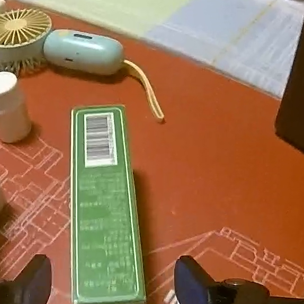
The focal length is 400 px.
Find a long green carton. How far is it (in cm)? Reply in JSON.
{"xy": [106, 195], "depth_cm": 17.9}
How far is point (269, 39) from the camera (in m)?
0.344
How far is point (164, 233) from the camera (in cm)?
23.3
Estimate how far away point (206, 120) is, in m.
0.287
